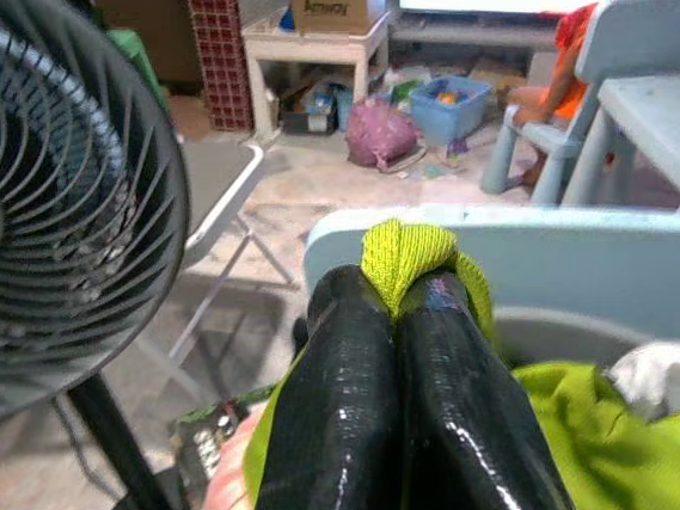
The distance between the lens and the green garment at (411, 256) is 0.084 meters.
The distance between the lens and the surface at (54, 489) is 0.885 meters.
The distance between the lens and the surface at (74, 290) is 0.324 meters.
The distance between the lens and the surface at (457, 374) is 0.060 meters.
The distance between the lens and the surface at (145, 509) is 0.657 meters.
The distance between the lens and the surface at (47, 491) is 0.884 meters.
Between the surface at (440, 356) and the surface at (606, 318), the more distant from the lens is the surface at (606, 318).
